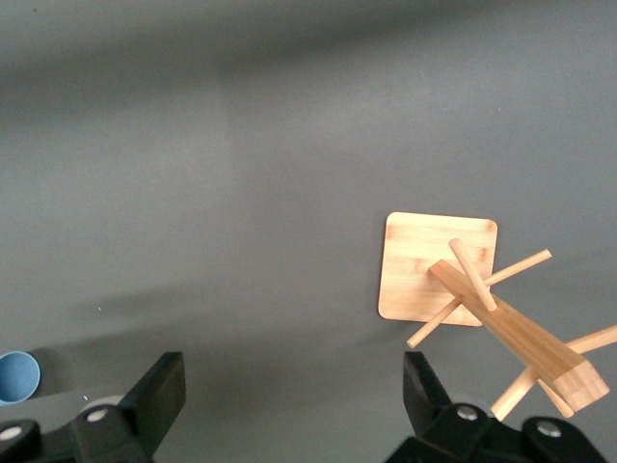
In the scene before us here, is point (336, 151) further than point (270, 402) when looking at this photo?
No

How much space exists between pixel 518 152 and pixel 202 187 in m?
0.47

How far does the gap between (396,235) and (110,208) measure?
1.452 ft

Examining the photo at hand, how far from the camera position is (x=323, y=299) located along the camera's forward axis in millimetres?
573

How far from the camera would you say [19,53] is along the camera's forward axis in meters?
0.56

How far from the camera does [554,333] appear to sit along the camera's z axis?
55.5 centimetres

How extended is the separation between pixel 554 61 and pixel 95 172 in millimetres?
694

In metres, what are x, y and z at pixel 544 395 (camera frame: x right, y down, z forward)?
(0.357, 0.250, 0.567)

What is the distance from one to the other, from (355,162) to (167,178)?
0.940 feet

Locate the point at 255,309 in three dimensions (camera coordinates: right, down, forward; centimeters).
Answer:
(-8.6, 11.9, 58.1)

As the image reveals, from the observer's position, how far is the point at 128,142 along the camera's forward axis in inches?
22.35

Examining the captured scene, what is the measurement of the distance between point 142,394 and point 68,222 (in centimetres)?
57.7

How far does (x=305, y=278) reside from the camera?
571 mm

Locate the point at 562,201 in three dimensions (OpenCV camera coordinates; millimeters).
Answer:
(364, -46, 536)

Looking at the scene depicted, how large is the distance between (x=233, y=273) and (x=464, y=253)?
366 mm

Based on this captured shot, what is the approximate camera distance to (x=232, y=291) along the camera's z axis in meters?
0.58

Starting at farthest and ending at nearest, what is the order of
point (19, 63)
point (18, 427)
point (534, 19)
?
point (19, 63), point (534, 19), point (18, 427)

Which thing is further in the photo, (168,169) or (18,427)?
(168,169)

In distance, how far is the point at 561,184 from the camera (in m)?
0.53

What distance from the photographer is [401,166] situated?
1.789ft

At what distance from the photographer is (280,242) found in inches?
22.37

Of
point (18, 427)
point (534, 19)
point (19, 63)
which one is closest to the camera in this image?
point (18, 427)
